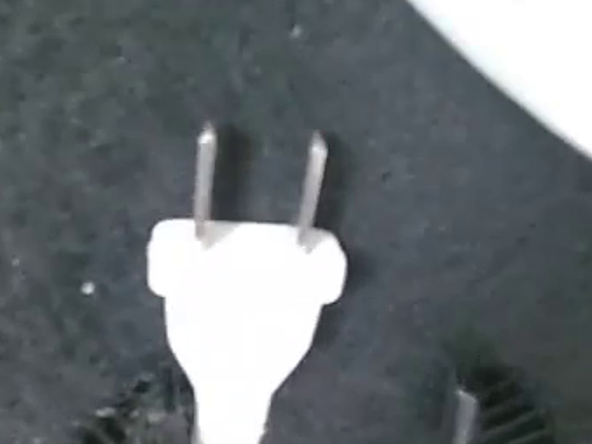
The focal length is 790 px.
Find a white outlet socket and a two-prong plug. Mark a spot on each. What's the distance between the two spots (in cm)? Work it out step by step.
White outlet socket: at (571, 0), depth ≈ 7.6 cm
Two-prong plug: at (243, 306), depth ≈ 10.2 cm
Difference in the image plane ≈ 4.4 cm
Depth difference = 10.2 - 7.6 = 2.6 cm
Total distance = √(difference in the image plane² + depth difference²) = √(4.4² + 2.6²) = 5.1 cm
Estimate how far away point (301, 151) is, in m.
0.100
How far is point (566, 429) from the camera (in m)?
0.119
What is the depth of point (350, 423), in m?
0.118
